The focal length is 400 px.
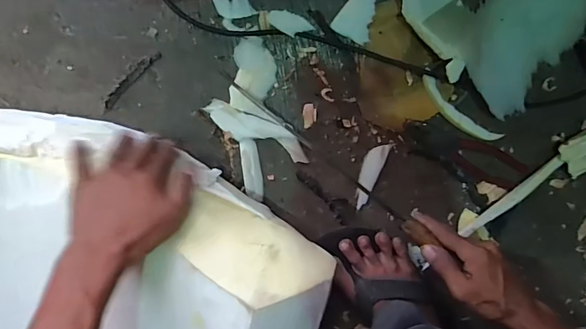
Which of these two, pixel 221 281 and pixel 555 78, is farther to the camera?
pixel 555 78

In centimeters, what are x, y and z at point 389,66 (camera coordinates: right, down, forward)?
(12.9, -13.0, 50.4)

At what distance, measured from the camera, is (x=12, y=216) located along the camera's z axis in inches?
19.00

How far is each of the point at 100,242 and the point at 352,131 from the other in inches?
12.68

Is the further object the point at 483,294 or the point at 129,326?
the point at 129,326

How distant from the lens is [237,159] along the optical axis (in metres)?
0.568

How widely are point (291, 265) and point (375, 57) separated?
11.05 inches

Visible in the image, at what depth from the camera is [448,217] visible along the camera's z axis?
573mm

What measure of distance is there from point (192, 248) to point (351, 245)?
0.224 meters

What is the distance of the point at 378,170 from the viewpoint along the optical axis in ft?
1.825

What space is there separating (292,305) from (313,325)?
0.056m

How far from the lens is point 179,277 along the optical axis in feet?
1.481

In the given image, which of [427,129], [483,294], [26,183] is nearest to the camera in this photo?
[483,294]

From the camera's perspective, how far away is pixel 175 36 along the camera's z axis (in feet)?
1.728

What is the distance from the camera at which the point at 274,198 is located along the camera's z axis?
0.573 metres

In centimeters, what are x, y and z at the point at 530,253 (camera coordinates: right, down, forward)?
(37.2, 14.0, 58.5)

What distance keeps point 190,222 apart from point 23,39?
328 mm

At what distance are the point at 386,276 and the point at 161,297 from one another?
292 millimetres

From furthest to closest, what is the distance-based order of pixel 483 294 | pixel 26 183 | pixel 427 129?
1. pixel 427 129
2. pixel 26 183
3. pixel 483 294

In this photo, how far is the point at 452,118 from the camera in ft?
1.727

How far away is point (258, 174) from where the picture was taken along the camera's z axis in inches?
22.17

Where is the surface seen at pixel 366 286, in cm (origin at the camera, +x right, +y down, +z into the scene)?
(10.4, 16.9, 55.1)

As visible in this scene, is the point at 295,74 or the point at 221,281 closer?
the point at 221,281
